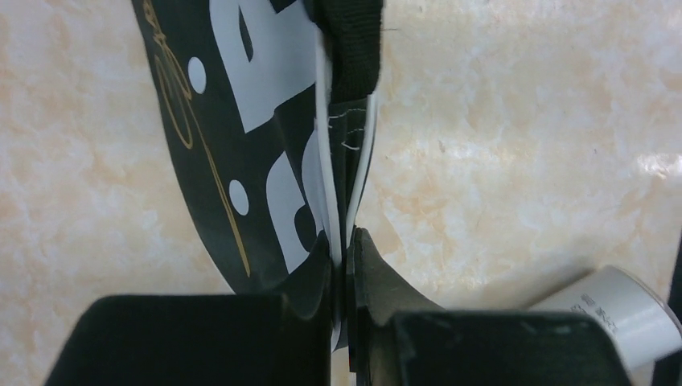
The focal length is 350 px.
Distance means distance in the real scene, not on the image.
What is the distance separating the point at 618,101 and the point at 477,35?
0.404 feet

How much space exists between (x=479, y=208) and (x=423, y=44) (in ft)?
0.457

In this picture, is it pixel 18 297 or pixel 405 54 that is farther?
pixel 18 297

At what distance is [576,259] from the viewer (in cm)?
28.9

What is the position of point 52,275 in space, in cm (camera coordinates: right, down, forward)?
(-27.0, 7.5, 31.5)

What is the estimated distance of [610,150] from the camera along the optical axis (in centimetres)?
27.5

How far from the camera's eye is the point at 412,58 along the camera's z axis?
0.896 ft

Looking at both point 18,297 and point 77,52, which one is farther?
point 18,297

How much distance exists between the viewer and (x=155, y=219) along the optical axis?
30.2cm

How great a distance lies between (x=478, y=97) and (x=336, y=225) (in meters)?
0.215

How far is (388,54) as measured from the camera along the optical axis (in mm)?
274

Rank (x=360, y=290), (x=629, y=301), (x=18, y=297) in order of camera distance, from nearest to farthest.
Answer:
(x=360, y=290) < (x=629, y=301) < (x=18, y=297)

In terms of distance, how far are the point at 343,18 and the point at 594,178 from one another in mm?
274

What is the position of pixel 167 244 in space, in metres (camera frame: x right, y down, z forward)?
(-0.158, 0.045, 0.305)

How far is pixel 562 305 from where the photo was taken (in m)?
0.260

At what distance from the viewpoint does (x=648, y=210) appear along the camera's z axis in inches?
11.02

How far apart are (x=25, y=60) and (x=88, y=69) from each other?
0.055m

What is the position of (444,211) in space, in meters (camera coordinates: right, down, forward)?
(0.081, 0.015, 0.289)

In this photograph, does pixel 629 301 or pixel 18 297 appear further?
pixel 18 297

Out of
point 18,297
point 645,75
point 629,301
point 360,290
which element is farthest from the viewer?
point 18,297

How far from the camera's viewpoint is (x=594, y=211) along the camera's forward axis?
0.927ft

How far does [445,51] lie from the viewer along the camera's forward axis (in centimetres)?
27.1

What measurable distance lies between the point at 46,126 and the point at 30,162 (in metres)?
0.036
